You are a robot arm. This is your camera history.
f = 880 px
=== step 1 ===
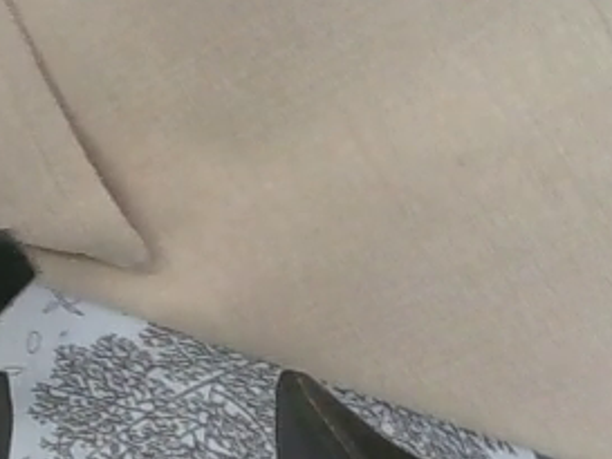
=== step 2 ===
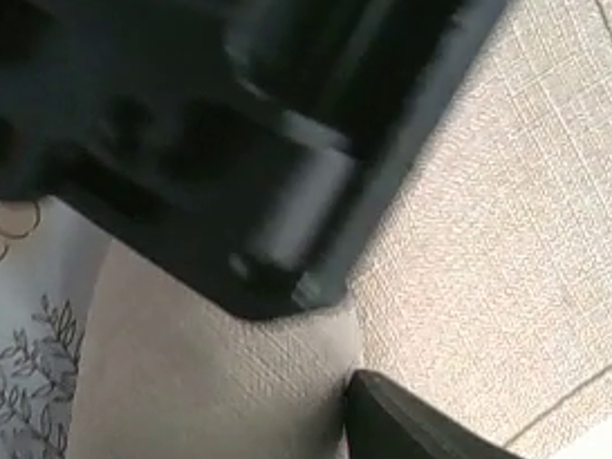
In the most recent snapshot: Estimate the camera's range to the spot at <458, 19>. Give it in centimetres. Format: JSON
{"estimate_cm": 6.6}
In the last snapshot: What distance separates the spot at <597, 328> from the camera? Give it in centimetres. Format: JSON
{"estimate_cm": 20.6}
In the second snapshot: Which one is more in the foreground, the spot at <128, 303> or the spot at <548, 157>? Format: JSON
{"estimate": "spot at <128, 303>"}
